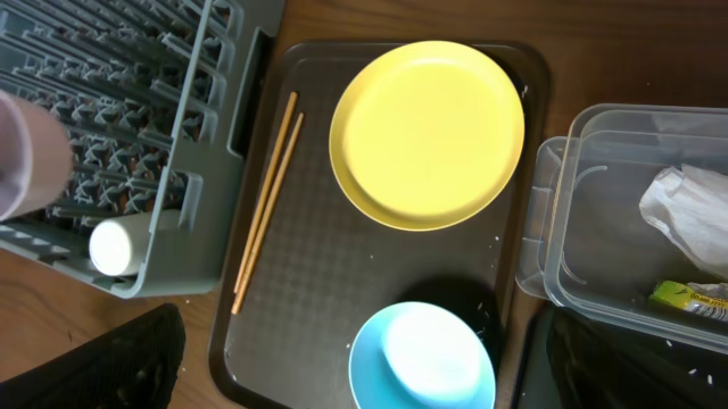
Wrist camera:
What's the depth of pixel (x=189, y=122) in this frame?
37.4 cm
What's the depth of pixel (x=415, y=364) in this frame?
34.0 cm
What's the depth of pixel (x=670, y=83) in this frame?
30.2 cm
